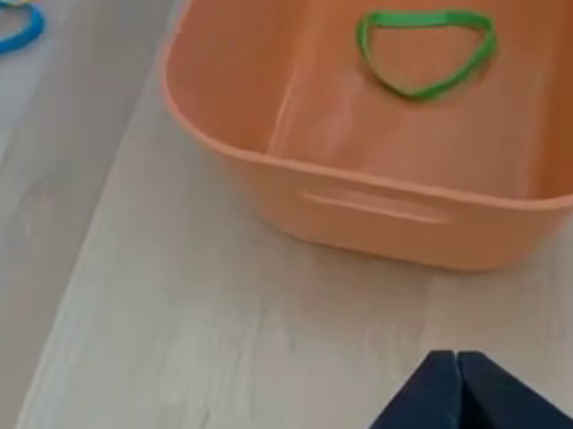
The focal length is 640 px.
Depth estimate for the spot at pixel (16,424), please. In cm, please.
around 24cm
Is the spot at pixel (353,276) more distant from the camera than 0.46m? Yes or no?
no
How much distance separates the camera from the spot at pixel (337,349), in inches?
around 9in
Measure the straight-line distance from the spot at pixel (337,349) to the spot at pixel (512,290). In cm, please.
around 7cm
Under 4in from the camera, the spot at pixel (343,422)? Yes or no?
no
